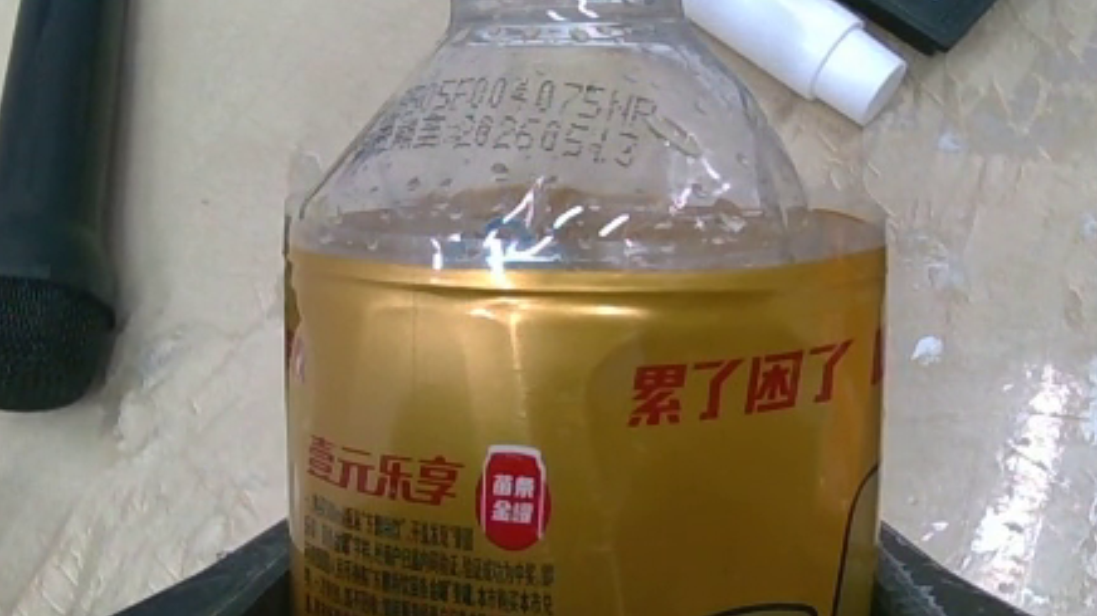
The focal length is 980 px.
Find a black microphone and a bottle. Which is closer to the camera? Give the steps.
Black microphone: pixel (26, 295), depth ≈ 29.0 cm
Bottle: pixel (584, 380), depth ≈ 8.4 cm
Comparison: 8.4 < 29.0
Closer: bottle
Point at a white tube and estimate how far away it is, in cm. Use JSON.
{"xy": [753, 3], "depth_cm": 32.8}
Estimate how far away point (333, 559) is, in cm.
9.5
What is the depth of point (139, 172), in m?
0.352
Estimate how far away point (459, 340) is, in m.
0.084
